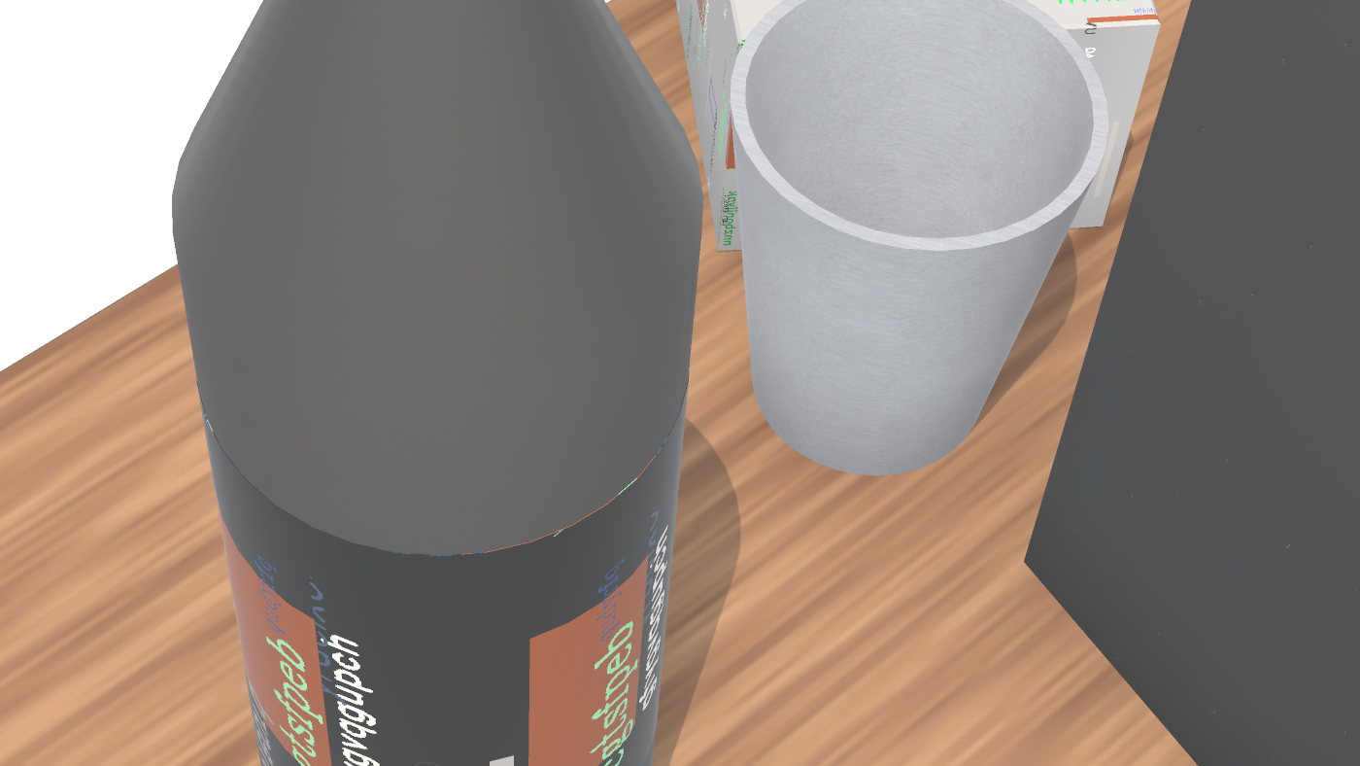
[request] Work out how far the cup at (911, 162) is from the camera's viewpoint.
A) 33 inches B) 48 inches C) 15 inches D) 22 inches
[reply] D
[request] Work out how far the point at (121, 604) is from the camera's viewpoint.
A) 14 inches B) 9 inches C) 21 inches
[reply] C
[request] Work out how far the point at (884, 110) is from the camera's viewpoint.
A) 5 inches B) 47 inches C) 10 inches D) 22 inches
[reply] D
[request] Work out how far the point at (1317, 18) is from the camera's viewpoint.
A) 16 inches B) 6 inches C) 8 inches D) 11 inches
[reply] A
